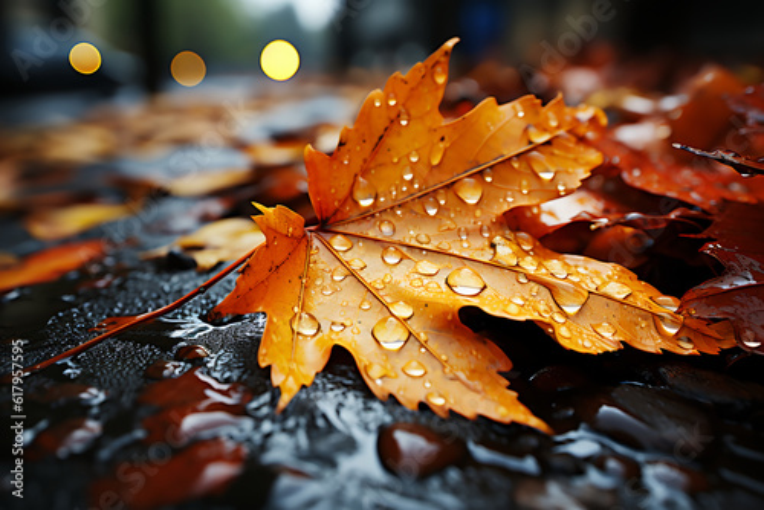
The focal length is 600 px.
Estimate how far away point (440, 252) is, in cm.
9.7
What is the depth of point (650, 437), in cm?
7.9
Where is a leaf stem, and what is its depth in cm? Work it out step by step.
Pixel: (144, 315)
Edge pixels: (25, 373), (257, 248)
Apparent span = √((257 - 25)² + (373 - 248)²) = 264 px
Physical span ≈ 4.3 cm
Depth = focal length · physical span / apparent span = 600 · 4.3 / 264 = 9.8 cm
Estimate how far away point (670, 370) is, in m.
0.090
